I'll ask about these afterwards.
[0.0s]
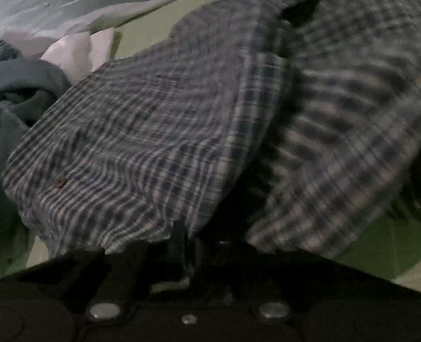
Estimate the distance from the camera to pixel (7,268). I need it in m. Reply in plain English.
In camera coordinates, pixel (7,268) has a depth of 0.312m.

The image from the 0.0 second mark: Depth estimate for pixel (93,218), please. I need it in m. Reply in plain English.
The estimated depth of pixel (93,218) from the camera is 0.178m.

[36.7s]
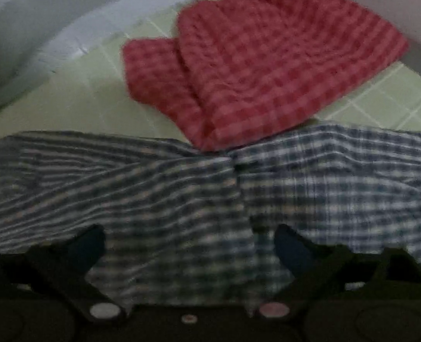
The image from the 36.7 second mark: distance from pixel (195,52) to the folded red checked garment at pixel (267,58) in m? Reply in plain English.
The Euclidean distance from pixel (195,52) to the folded red checked garment at pixel (267,58) measures 0.067m.

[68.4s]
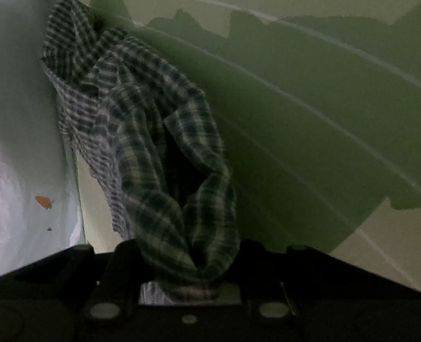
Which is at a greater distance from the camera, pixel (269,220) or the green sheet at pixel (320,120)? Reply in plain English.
In this photo, of pixel (269,220) and the green sheet at pixel (320,120), the more distant one is pixel (269,220).

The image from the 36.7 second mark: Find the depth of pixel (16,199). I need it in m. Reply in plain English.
From where the picture was taken, pixel (16,199) is about 0.211m away.

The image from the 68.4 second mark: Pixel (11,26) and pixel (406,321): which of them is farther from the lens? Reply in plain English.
Depth comparison of pixel (11,26) and pixel (406,321): the farther is pixel (11,26).

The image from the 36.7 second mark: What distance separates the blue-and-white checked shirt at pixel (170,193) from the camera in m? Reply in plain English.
The photo places the blue-and-white checked shirt at pixel (170,193) at a depth of 0.194m.

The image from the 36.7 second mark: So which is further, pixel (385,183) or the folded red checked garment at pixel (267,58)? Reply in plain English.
Of pixel (385,183) and the folded red checked garment at pixel (267,58), the camera is farther from the folded red checked garment at pixel (267,58).

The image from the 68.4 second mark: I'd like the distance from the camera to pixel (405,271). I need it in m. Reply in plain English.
The z-distance from the camera to pixel (405,271) is 0.119m.

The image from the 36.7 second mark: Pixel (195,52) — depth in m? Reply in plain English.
The distance from the camera to pixel (195,52) comes out to 0.251m.

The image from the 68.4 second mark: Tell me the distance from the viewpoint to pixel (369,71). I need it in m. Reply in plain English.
From where the picture was taken, pixel (369,71) is about 0.112m away.

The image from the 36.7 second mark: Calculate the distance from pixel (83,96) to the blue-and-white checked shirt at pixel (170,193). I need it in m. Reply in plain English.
Going straight from pixel (83,96) to the blue-and-white checked shirt at pixel (170,193) covers 0.179m.

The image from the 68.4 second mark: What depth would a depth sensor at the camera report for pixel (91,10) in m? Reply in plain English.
Looking through the camera, pixel (91,10) is about 0.347m away.

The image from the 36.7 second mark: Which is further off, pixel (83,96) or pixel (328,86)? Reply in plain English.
Between pixel (328,86) and pixel (83,96), the one that lies farther from the camera is pixel (83,96).

